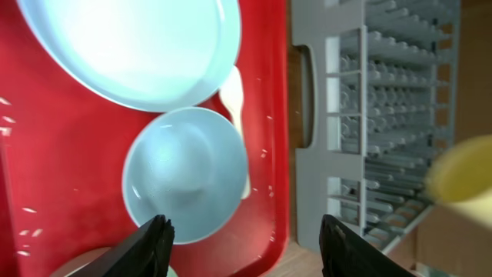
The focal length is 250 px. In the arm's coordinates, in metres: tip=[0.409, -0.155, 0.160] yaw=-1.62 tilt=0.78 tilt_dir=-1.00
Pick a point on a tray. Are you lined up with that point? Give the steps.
Tray: at (69, 137)
Where the gripper would land, going straight down: (136, 174)
Gap right in the image ~ -0.045 m
Gap up in the image ~ 0.031 m
Image right, in the arm's axes = (cos(yaw), sin(yaw)) = (cos(-1.62), sin(-1.62)) = (-0.049, -0.999)
Image up, in the arm's axes = (-sin(yaw), cos(yaw)) = (0.999, -0.049)
Move = gap right * image right + gap up * image up = -0.045 * (-0.049, -0.999) + 0.031 * (0.999, -0.049) = (0.033, 0.043) m
Goal = tip + move = (0.409, -0.155) + (0.033, 0.043) = (0.442, -0.112) m
Distance to move = sqrt(0.033**2 + 0.043**2) = 0.054 m
Lined up (within 0.02 m)? 0.054 >= 0.02, so no
